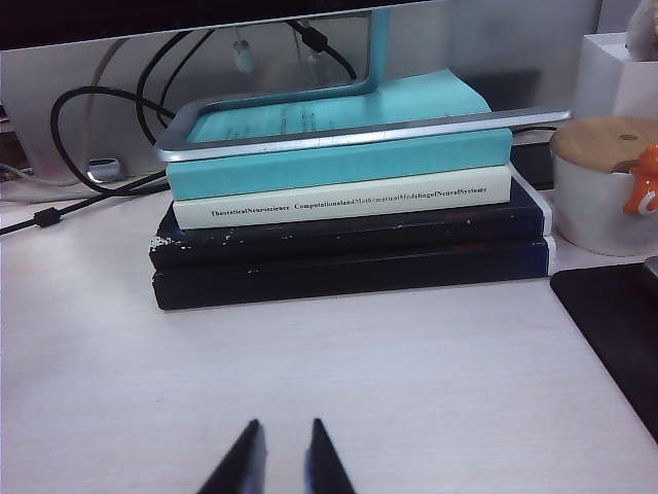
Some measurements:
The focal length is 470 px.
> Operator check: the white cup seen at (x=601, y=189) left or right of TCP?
Right.
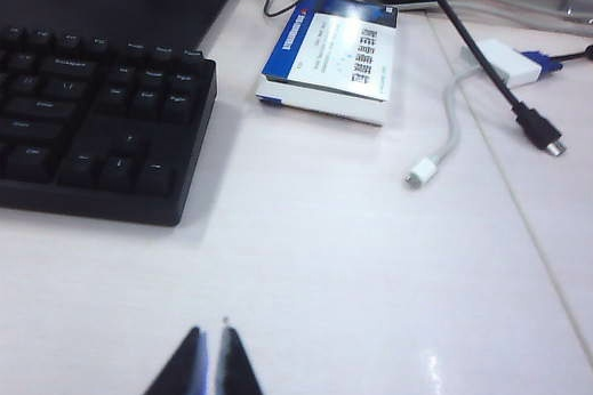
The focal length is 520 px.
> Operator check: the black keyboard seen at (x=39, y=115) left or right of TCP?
Left.
